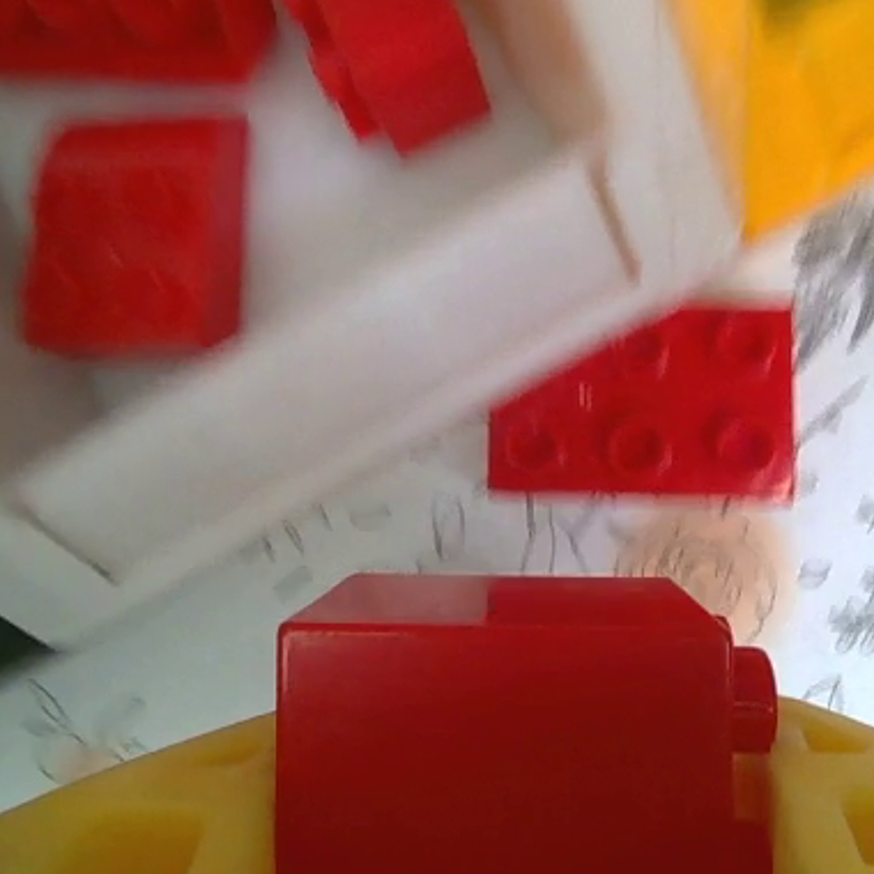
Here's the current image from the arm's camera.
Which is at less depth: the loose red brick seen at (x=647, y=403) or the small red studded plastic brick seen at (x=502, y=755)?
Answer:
small red studded plastic brick
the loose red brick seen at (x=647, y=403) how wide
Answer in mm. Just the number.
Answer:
26
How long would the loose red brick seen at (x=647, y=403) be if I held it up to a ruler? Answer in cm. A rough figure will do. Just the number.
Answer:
4
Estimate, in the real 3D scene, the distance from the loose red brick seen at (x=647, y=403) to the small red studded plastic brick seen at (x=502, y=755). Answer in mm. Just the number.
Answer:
75
